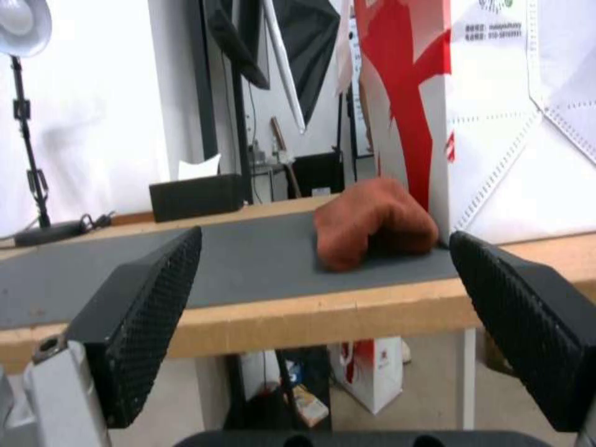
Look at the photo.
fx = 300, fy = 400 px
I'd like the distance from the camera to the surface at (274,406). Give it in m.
1.231 m.

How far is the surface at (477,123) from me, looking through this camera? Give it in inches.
11.9 in.

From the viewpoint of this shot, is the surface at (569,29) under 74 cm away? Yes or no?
Yes.

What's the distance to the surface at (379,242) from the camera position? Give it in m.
0.351 m.

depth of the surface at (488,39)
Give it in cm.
29.4 cm.

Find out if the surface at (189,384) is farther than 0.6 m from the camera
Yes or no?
Yes.

